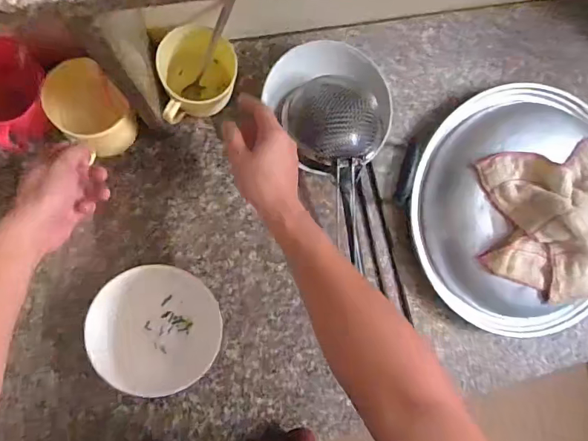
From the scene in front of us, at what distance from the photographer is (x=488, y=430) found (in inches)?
28.41

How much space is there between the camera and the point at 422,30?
69.3 cm

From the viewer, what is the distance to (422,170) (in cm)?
67.6

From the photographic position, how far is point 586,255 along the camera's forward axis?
23.80 inches

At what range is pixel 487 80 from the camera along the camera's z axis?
2.335 feet

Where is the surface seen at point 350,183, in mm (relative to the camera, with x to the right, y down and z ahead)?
(76, -50, 602)

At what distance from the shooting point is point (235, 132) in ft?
1.687

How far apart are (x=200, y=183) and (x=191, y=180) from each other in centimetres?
1.2

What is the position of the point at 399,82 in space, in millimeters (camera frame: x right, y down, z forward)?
(166, -219, 700)

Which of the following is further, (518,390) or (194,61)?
(518,390)

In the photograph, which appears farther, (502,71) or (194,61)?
(502,71)

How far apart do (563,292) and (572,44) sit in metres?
0.406

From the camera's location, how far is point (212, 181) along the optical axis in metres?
0.648

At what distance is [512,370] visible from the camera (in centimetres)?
73.7

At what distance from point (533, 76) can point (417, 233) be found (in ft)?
1.122

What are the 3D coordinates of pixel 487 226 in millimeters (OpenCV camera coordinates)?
(274, 9, 624)

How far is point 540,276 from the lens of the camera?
638mm

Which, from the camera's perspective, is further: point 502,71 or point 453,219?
point 502,71

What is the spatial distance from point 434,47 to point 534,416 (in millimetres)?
633

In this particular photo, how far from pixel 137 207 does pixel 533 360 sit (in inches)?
27.01
